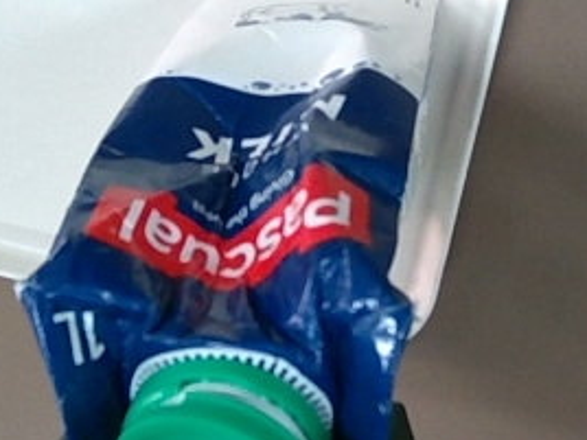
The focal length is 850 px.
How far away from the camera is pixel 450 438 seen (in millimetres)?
349

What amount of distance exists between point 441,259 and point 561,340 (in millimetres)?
57

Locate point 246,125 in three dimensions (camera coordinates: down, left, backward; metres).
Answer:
(-0.017, 0.008, -0.152)

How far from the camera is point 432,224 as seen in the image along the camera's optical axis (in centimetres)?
31.1

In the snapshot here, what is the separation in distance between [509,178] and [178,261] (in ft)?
0.669

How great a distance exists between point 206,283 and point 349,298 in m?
0.024

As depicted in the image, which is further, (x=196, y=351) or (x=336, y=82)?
(x=336, y=82)

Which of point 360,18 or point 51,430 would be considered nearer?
point 360,18

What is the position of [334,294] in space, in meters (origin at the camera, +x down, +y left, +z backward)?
(0.010, -0.005, -0.114)

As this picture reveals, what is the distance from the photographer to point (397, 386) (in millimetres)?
345

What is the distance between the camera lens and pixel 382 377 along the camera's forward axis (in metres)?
0.114

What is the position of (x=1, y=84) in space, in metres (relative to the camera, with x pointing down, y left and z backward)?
(-0.054, 0.115, -0.332)

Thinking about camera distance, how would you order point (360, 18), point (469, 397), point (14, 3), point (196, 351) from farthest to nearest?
1. point (469, 397)
2. point (14, 3)
3. point (360, 18)
4. point (196, 351)

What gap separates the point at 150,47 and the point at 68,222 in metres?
0.201

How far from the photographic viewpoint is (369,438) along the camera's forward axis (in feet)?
0.394

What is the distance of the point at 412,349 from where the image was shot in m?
0.337

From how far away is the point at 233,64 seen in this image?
16.7cm

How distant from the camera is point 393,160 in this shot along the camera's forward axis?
14.0cm

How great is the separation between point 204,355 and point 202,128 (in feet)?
0.164

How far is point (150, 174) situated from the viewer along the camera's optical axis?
13.8 centimetres

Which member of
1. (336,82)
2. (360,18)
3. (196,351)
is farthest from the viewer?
(360,18)

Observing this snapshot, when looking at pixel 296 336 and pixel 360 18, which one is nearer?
pixel 296 336

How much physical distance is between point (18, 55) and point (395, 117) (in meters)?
0.218
